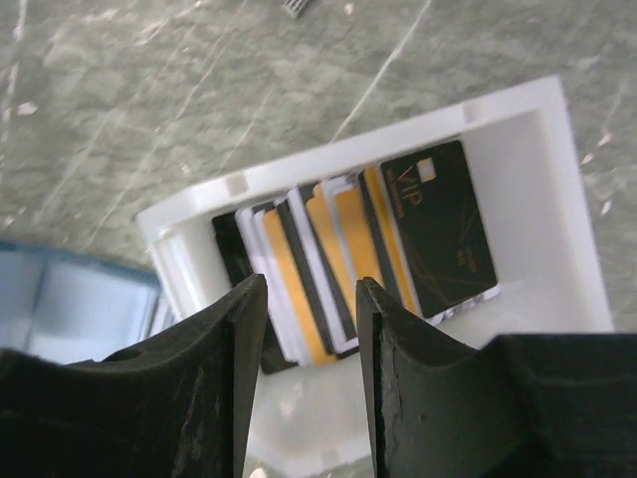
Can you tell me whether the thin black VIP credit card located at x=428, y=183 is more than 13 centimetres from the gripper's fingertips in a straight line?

no

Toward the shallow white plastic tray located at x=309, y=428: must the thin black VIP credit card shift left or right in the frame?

left

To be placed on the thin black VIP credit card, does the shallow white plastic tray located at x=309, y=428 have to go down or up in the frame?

up

